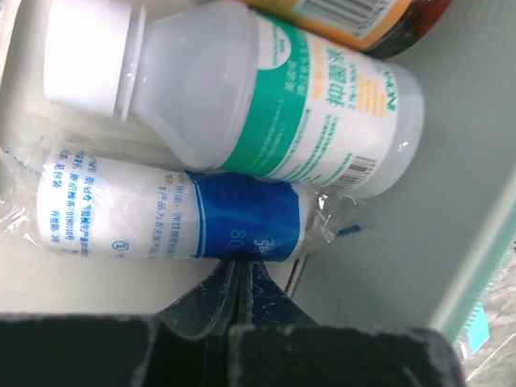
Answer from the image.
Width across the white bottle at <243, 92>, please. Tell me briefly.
Maybe 41 mm.
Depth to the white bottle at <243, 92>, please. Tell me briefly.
87 mm from the camera.
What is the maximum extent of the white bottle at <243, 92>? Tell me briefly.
99 mm, roughly.
